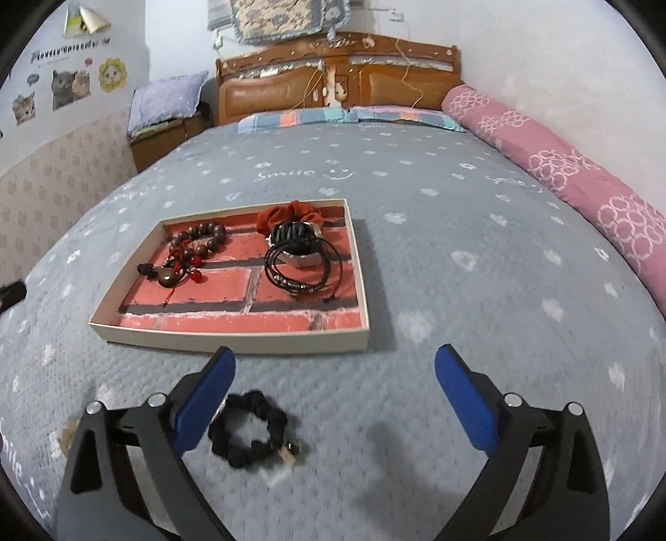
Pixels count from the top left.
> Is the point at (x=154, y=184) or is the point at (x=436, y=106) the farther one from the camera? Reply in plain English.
Measured from the camera, the farther of the point at (x=154, y=184) and the point at (x=436, y=106) is the point at (x=436, y=106).
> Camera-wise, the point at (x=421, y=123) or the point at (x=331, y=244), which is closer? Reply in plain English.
In the depth comparison of the point at (x=421, y=123) and the point at (x=331, y=244), the closer one is the point at (x=331, y=244).
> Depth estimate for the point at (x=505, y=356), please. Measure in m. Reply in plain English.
In camera coordinates, the point at (x=505, y=356) has a depth of 0.200 m.
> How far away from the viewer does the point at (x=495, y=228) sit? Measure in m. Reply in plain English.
The range from the camera to the point at (x=495, y=228) is 0.369 m.
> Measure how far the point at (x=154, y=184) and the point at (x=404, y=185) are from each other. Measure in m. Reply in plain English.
Measured in 3D, the distance from the point at (x=154, y=184) to the point at (x=404, y=185) is 0.761 m.
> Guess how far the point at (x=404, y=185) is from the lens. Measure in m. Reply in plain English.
The point at (x=404, y=185) sits 0.507 m from the camera.
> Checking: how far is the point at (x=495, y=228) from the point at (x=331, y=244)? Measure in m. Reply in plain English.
Going straight from the point at (x=495, y=228) to the point at (x=331, y=244) covers 0.280 m.
